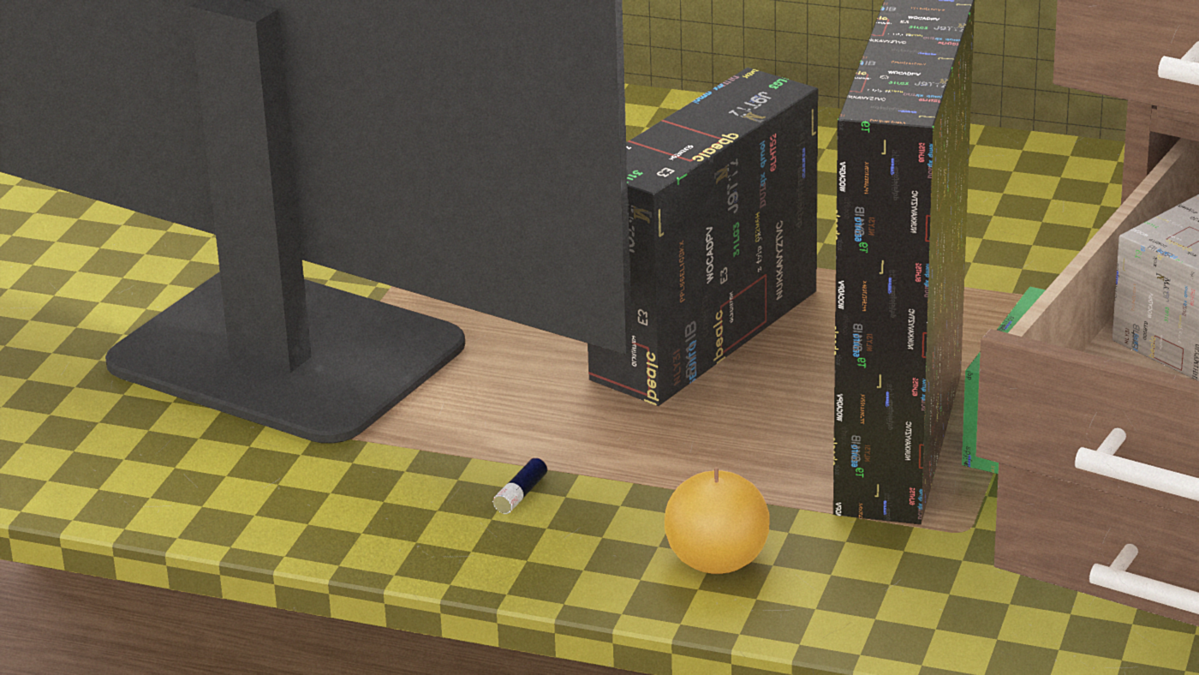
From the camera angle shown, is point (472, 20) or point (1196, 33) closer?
point (1196, 33)

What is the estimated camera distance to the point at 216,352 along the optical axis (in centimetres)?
210.0

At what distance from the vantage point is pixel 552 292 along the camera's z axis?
6.362 feet

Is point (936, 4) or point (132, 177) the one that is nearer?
point (936, 4)

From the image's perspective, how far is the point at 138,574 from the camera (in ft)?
6.30

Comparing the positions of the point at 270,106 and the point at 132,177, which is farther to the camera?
the point at 132,177

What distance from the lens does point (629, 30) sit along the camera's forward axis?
2532 mm

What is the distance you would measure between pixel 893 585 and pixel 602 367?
308 millimetres

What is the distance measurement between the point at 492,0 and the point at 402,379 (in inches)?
12.84

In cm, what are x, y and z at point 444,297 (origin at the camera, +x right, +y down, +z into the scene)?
(-10.5, -2.7, 199.5)

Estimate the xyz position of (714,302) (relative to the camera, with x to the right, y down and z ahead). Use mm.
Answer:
(81, -24, 2056)

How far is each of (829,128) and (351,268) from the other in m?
0.53

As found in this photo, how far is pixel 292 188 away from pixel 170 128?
0.11m

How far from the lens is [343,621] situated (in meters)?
2.97

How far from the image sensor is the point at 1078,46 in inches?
60.91

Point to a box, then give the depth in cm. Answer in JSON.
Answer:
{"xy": [901, 256], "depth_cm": 180.6}

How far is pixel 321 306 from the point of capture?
2.15 meters

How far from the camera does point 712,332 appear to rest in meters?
2.06
